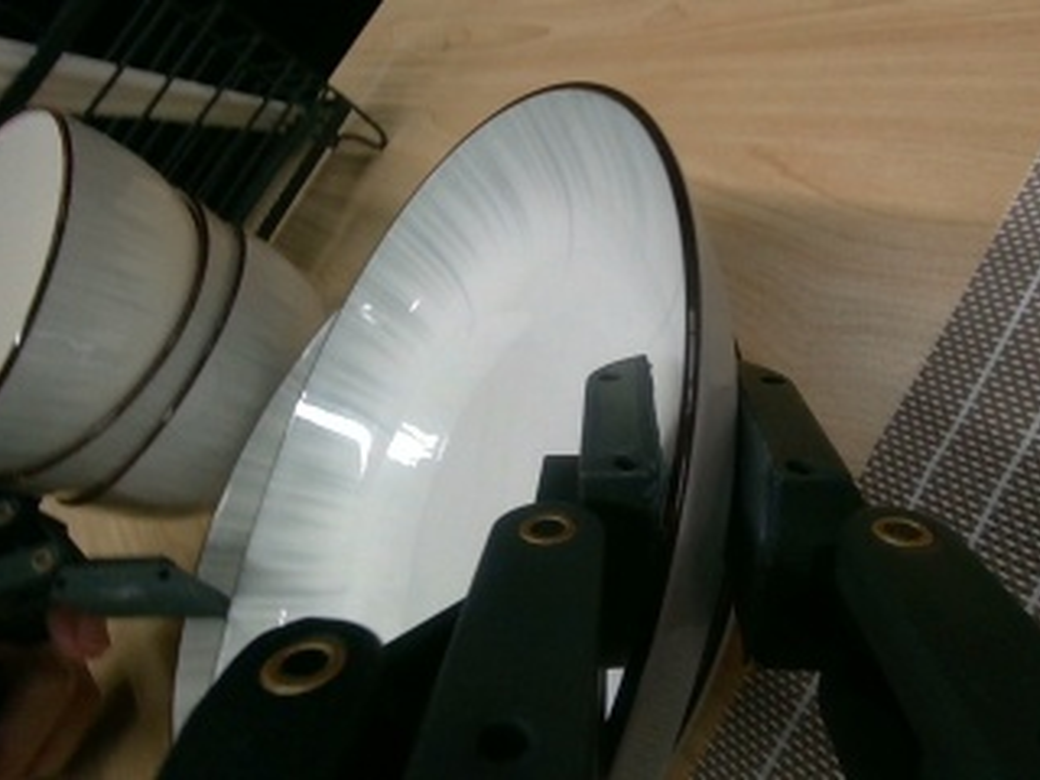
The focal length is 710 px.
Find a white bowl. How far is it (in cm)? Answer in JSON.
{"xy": [60, 238], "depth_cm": 18.4}
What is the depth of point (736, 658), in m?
0.15
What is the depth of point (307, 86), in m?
0.34
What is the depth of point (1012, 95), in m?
0.17
